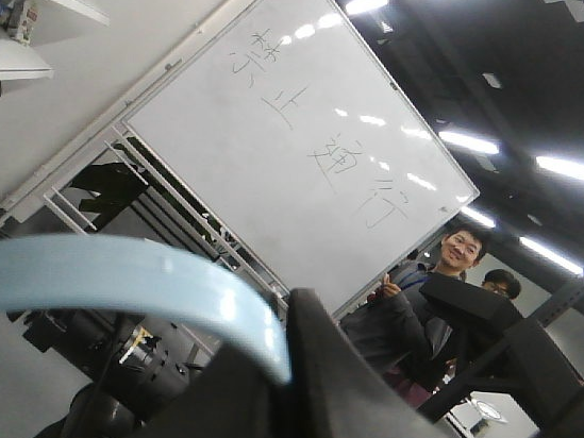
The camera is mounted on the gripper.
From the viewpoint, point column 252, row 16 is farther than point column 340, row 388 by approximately 1.8 meters.
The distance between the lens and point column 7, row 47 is 1.7 meters.
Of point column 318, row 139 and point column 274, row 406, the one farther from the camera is point column 318, row 139.
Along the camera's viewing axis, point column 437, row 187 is 2.2 meters out.
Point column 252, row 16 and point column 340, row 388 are 2.0 meters apart.
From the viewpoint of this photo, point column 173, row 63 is 2.2 meters away.
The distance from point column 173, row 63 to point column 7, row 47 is 0.7 meters.
